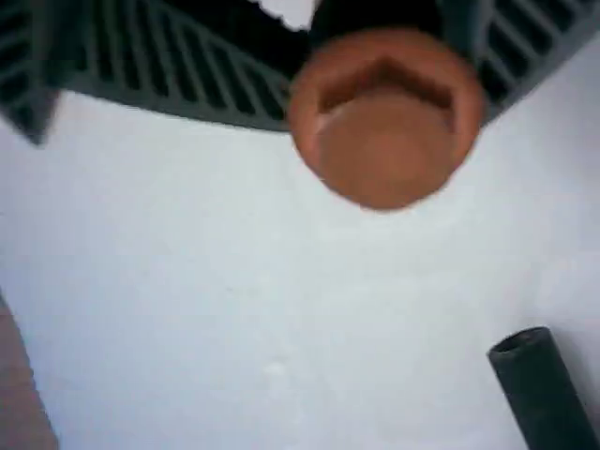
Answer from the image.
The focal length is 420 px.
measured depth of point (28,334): 19.5 cm
